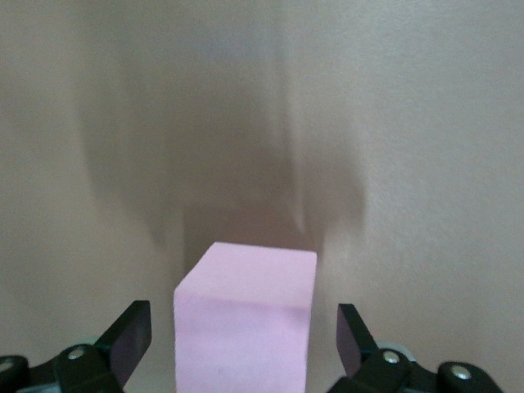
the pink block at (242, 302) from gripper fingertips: 4.0 cm
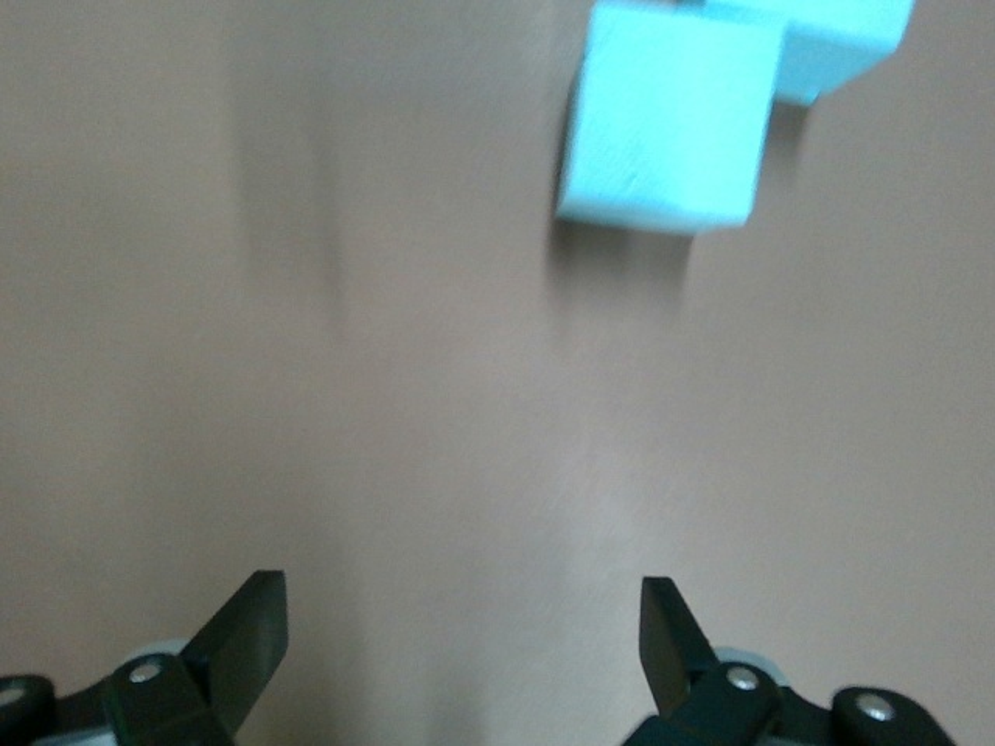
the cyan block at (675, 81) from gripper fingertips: 16.8 cm
